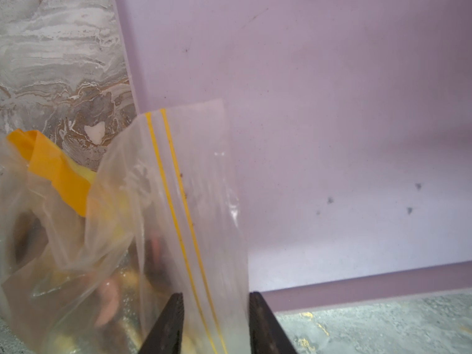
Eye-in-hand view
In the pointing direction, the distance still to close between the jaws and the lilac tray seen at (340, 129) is 75 millimeters.
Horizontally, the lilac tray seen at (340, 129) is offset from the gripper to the right.
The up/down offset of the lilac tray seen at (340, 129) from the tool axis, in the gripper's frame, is 56 millimeters up.
